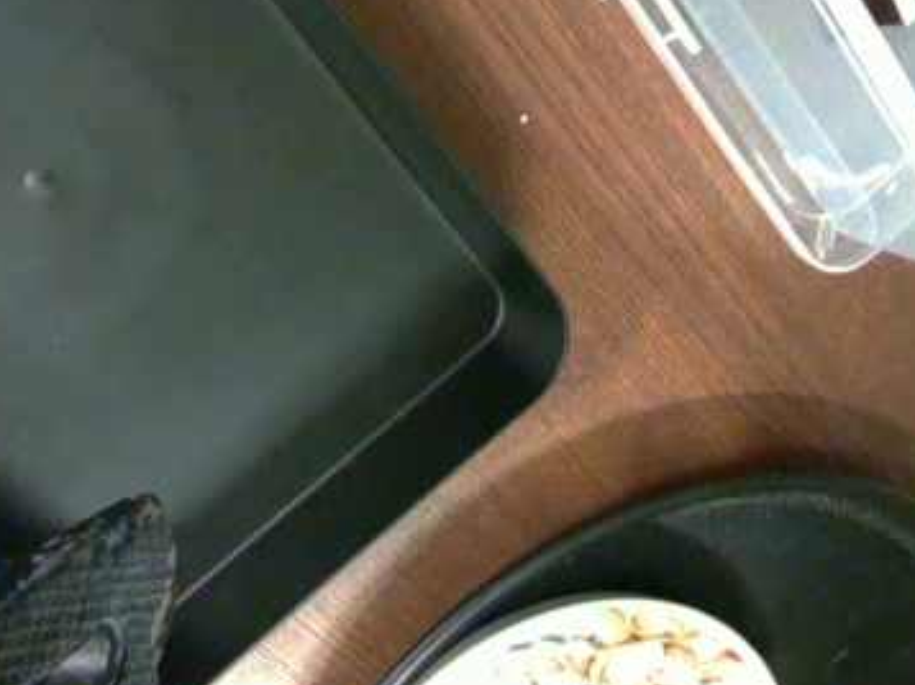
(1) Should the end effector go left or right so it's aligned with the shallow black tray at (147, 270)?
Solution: Left
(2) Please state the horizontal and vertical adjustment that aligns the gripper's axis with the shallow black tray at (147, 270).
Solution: Left: 130 mm and down: 44 mm
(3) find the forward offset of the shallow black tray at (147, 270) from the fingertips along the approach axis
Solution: 148 mm
